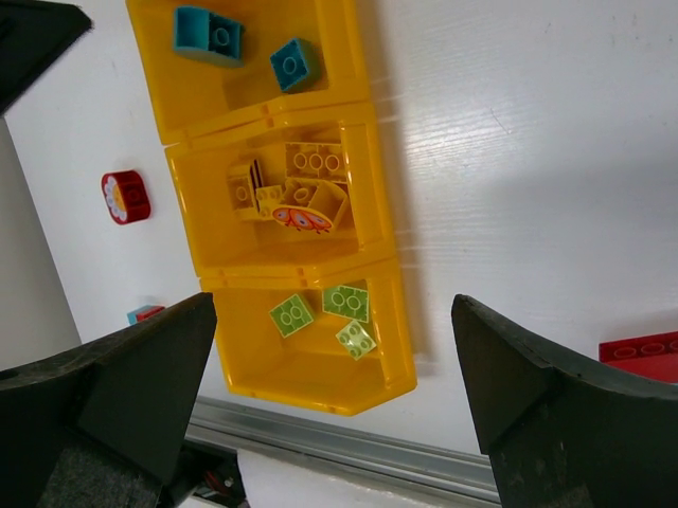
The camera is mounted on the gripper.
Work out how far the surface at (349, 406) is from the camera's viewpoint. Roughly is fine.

34 centimetres

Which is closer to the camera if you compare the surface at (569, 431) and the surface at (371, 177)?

the surface at (569, 431)

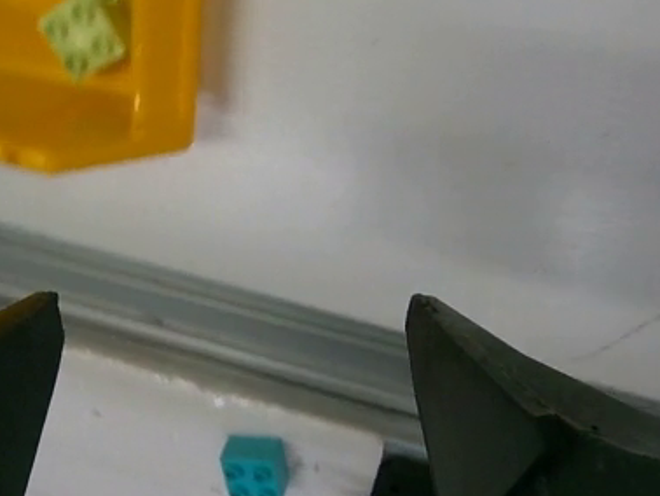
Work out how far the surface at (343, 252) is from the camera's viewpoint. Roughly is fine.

34 centimetres

